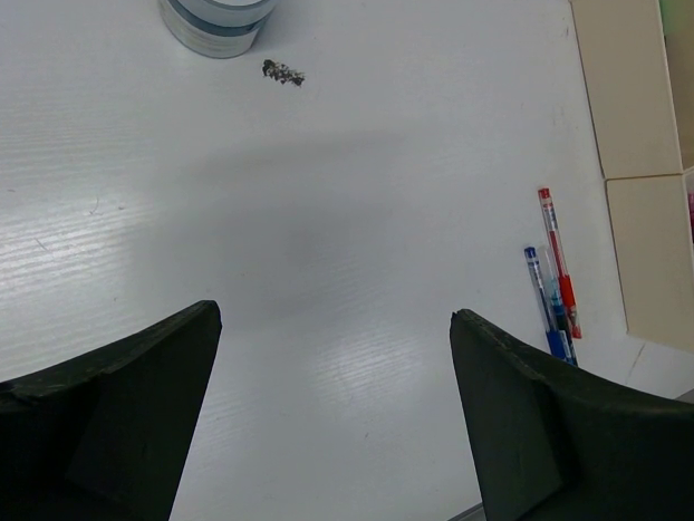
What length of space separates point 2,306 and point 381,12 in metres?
0.307

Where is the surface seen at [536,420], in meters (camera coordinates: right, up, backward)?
(0.035, -0.029, -0.079)

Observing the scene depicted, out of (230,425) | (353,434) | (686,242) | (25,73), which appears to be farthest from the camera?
(686,242)

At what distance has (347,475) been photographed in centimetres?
33.8

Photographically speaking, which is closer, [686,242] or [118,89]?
[118,89]

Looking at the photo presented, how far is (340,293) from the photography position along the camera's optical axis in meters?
0.322

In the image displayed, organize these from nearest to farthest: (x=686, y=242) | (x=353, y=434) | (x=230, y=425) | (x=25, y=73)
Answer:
(x=25, y=73) → (x=230, y=425) → (x=353, y=434) → (x=686, y=242)

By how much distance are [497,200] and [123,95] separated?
11.22 inches

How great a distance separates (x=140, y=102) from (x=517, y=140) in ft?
0.951

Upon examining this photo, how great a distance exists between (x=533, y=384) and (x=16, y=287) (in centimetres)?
27.8

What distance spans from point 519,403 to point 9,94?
29.2 centimetres

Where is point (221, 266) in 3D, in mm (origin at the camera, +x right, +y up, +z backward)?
(-83, -4, -289)

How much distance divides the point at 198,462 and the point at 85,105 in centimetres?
23.5

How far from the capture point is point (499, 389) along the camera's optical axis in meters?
0.099

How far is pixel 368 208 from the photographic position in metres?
0.325

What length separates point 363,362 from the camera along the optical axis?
0.334 m

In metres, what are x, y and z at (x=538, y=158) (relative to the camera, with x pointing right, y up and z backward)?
(0.167, 0.089, -0.381)

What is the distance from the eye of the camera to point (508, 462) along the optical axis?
9.4cm

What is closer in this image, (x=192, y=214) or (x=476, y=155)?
(x=192, y=214)

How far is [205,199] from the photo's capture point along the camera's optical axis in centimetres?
28.2

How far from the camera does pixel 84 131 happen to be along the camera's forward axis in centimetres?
25.4

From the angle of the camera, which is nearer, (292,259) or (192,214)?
(192,214)

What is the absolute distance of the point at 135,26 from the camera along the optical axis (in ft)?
0.849
